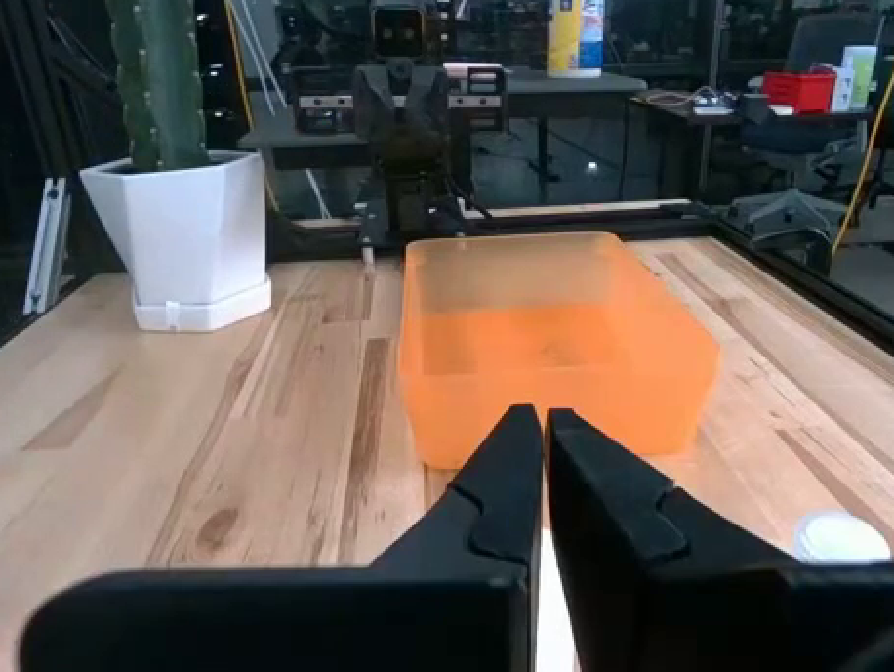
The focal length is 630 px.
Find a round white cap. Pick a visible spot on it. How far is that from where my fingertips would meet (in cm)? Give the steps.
Where the fingertips would meet: at (547, 431), depth: about 10.9 cm
Round white cap: at (836, 538), depth: about 23.4 cm
Forward = object depth - fingertip depth = 23.4 - 10.9 = 12.5 cm
Right of the fingertips: about 12.0 cm
Down from the fingertips: about 6.2 cm
Distance = sqrt(forward^2 + right^2 + down^2) = sqrt(12.5^2 + 12.0^2 + 6.2^2) = 18.4 cm
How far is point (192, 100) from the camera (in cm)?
53.1
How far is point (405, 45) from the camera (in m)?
0.540
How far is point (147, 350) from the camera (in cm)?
53.2
